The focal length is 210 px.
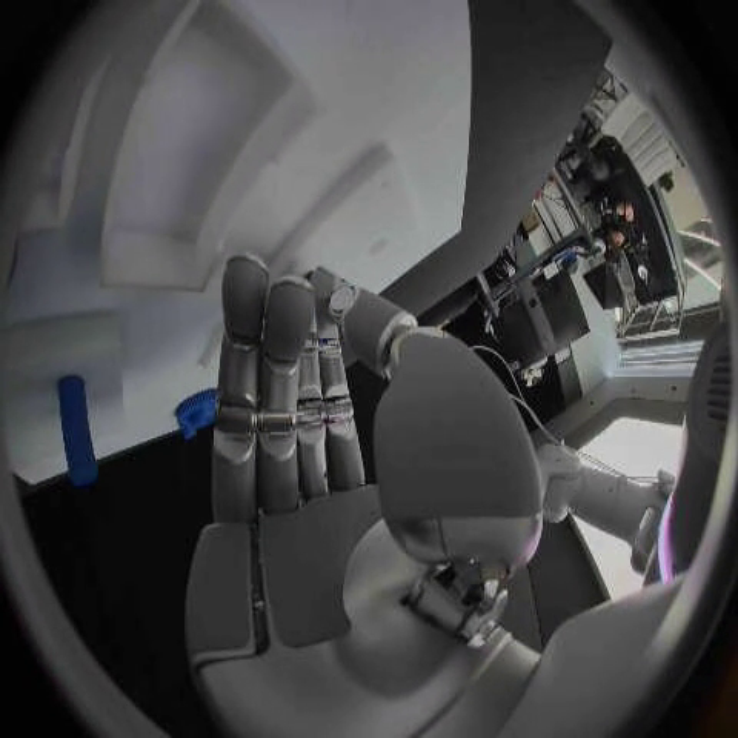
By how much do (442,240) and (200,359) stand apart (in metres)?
0.25

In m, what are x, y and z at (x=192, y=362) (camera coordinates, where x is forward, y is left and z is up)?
(0.130, 0.135, 0.005)

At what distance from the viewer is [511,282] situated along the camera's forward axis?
83.3 cm

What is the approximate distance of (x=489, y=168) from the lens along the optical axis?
0.12 meters

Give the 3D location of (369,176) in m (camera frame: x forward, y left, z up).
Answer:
(0.085, -0.003, 0.077)

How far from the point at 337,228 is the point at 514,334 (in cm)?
118.2

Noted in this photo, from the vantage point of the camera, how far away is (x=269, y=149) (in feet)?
0.17

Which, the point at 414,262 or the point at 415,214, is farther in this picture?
the point at 414,262

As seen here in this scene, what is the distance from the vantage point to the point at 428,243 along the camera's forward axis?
19.1cm

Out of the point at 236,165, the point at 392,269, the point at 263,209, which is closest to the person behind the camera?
the point at 236,165

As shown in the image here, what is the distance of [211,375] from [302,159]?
17.9 cm

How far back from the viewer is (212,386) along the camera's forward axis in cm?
18.7

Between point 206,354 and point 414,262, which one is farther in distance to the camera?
point 414,262

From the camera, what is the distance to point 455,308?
1.23 m

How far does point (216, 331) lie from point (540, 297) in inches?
47.37

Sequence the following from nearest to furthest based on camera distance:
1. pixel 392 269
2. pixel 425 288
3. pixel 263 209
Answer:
pixel 263 209
pixel 392 269
pixel 425 288

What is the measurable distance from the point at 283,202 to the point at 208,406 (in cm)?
19.9

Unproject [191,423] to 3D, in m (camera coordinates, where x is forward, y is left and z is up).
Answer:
(0.186, 0.200, -0.051)

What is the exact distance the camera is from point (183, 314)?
8.8 centimetres

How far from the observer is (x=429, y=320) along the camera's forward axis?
1288mm

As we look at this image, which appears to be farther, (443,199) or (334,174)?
(443,199)

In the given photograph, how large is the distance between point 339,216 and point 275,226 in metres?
0.04

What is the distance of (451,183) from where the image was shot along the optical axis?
0.389 feet
